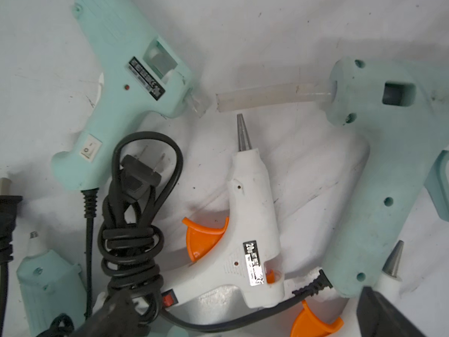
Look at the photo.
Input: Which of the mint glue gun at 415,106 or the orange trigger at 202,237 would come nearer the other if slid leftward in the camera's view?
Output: The mint glue gun.
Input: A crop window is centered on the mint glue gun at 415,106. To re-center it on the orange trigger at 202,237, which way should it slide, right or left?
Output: Left.
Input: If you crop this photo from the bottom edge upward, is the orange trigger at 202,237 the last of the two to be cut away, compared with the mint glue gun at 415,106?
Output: No.
